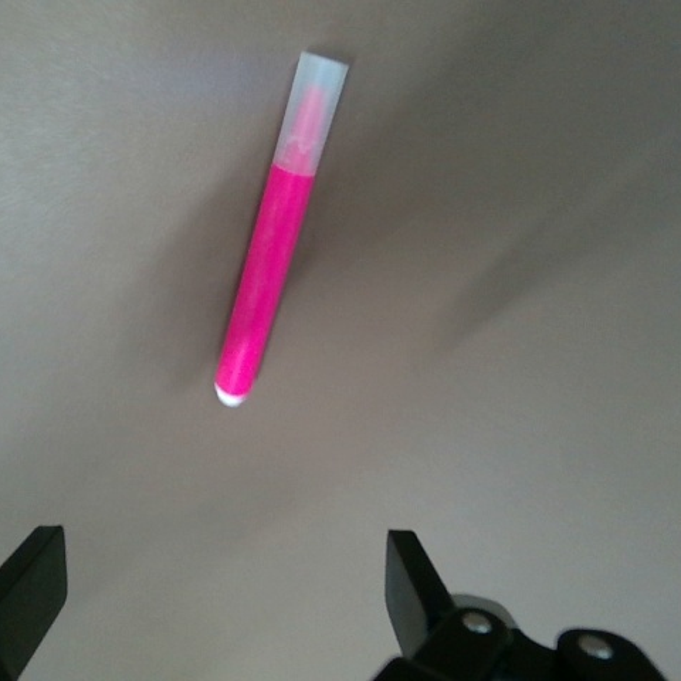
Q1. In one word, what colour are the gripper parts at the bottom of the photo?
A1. Black

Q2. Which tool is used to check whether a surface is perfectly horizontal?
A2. A spirit level

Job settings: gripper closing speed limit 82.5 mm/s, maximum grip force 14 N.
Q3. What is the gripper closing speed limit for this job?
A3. 82.5 mm/s

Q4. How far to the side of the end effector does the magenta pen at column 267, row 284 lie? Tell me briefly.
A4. I'd say 11 mm to the right.

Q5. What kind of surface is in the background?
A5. A plain, smooth greyish surface

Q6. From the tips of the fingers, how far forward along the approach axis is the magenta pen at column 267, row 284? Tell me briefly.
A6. Around 52 mm forward.

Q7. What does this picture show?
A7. A bright pink marker with a translucent cap lies on a plain pale surface, with parts of a black gripper visible at the bottom edge.

